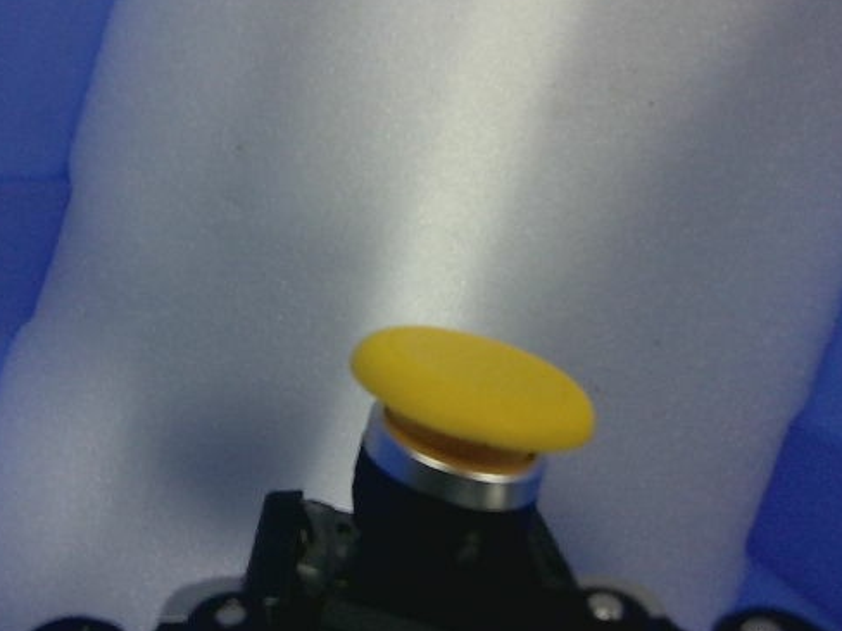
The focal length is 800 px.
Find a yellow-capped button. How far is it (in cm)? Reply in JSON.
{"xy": [466, 387], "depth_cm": 13.8}
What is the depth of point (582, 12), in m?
0.176
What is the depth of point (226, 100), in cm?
17.6
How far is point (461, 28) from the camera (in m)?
0.176
